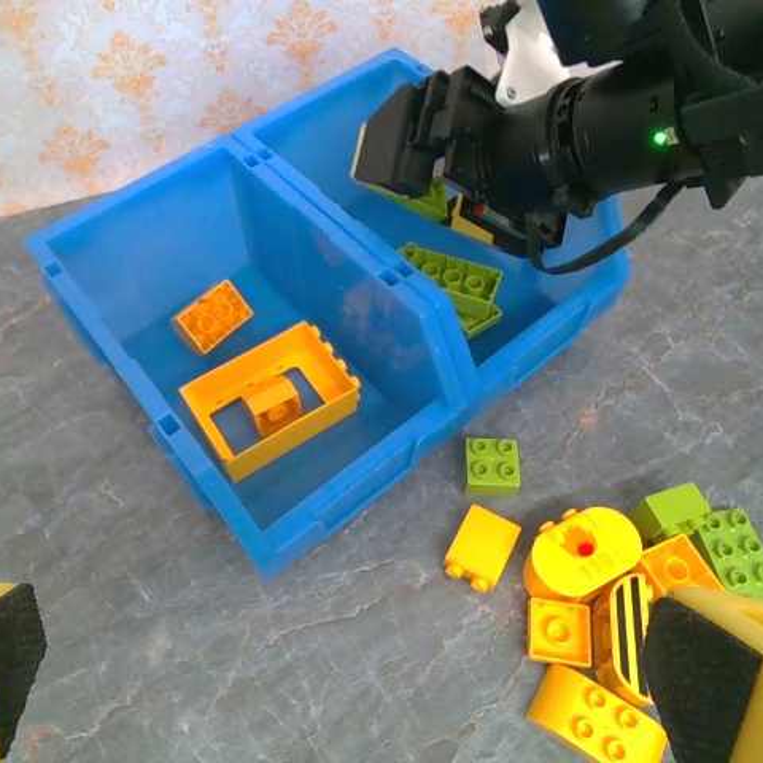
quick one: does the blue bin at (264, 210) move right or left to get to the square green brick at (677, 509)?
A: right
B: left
A: right
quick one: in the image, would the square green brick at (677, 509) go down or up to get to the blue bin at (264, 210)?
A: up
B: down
A: up
